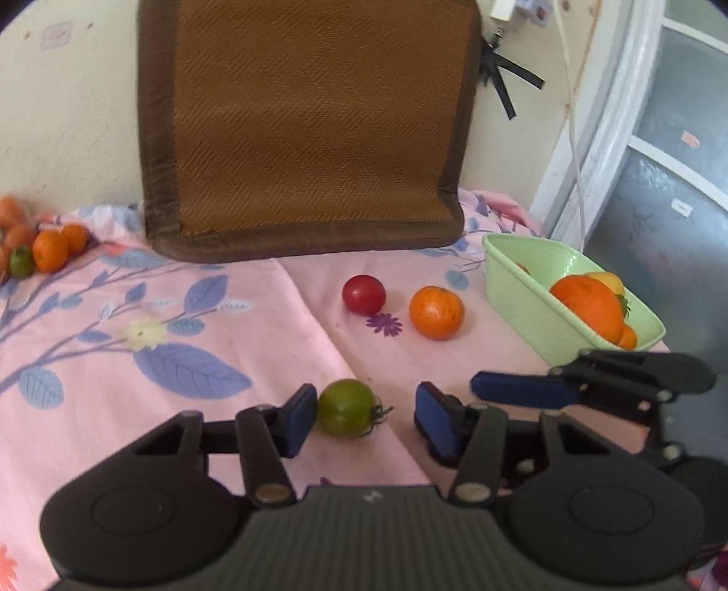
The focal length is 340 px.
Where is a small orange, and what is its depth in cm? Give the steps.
Pixel: (436, 308)
Opposite edges: (411, 300), (460, 325)
Size in pixels = √((460 - 411)² + (325 - 300)²) = 55 px
Real size ≈ 3.8 cm
Distance = focal length × real size / size in pixels = 340 × 3.8 / 55 = 23.5 cm
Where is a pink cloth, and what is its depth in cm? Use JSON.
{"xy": [130, 337], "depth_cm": 16.4}
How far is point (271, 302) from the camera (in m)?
0.223
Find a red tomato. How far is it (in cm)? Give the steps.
Pixel: (365, 296)
Opposite edges: (342, 295), (386, 295)
Size in pixels = 386 - 342 = 44 px
Real size ≈ 3.0 cm
Distance = focal length × real size / size in pixels = 340 × 3.0 / 44 = 23.2 cm
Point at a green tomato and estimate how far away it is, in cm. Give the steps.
Pixel: (350, 409)
Opposite edges: (325, 388), (370, 431)
Size in pixels = √((370 - 325)² + (431 - 388)²) = 62 px
Real size ≈ 2.8 cm
Distance = focal length × real size / size in pixels = 340 × 2.8 / 62 = 15.4 cm
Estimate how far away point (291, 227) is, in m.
0.302
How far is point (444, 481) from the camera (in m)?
0.145
